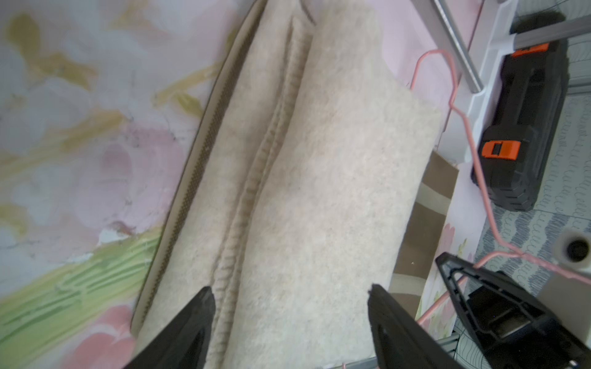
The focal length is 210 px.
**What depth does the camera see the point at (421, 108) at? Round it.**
Roughly 21 cm.

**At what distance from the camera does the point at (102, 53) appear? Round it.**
The camera is 13 cm from the point at (102, 53).

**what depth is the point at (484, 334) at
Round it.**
About 20 cm from the camera.

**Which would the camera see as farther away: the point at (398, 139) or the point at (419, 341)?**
I'd go with the point at (398, 139).

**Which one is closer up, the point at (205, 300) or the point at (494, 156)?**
the point at (205, 300)

